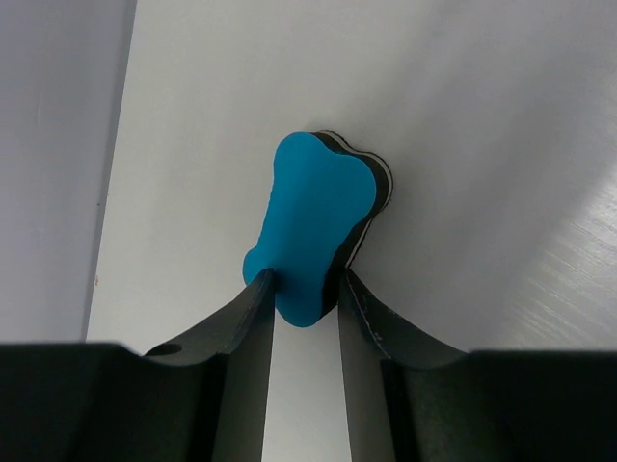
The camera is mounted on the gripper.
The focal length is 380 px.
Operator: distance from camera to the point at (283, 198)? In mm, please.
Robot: 138 millimeters
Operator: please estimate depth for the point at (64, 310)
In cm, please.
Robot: 30.5 centimeters
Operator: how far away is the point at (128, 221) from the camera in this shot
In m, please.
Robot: 0.238 meters
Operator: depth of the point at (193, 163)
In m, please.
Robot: 0.192 meters
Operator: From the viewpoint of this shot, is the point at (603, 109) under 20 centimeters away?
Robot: yes
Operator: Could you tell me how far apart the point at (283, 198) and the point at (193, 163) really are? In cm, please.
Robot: 7.7 centimeters
